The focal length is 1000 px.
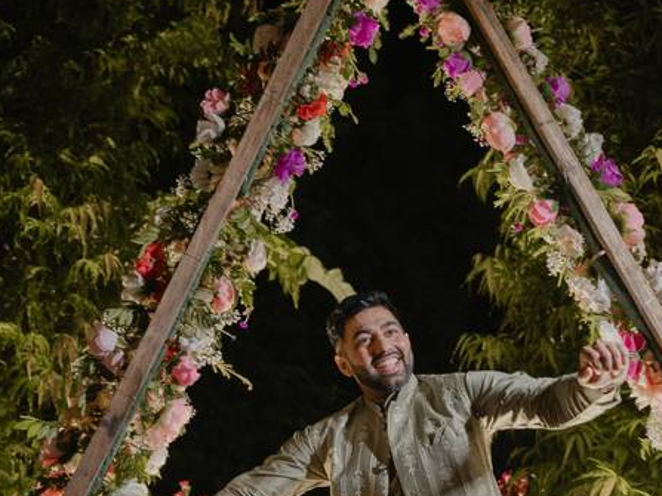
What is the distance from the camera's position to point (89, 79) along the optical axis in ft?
20.8

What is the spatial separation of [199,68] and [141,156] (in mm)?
800

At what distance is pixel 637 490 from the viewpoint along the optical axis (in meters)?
5.26

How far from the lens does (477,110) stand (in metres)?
3.76

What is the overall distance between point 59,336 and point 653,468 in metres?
3.44

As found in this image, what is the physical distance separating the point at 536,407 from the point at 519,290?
2.98 metres

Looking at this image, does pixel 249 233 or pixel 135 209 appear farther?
pixel 135 209

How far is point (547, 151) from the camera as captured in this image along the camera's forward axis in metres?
3.50

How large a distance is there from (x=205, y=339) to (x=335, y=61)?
1106mm

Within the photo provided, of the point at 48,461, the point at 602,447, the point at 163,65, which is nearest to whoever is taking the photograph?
the point at 48,461

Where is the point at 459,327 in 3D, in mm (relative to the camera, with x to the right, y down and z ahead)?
(1840, 1141, 14130)

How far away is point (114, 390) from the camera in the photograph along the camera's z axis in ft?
10.6

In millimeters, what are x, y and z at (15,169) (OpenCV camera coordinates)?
(-1768, -431, 5817)

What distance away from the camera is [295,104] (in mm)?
3595

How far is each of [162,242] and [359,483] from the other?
3.61 feet

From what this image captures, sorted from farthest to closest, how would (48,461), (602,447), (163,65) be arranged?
(163,65) → (602,447) → (48,461)

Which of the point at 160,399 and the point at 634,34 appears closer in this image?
the point at 160,399

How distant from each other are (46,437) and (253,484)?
74 centimetres

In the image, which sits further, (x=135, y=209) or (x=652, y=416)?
(x=135, y=209)

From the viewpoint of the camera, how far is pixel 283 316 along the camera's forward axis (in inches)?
542

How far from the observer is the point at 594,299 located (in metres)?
3.52

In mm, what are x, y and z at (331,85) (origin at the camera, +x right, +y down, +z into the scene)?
(4, -580, 3657)

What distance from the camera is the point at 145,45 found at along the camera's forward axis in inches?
256
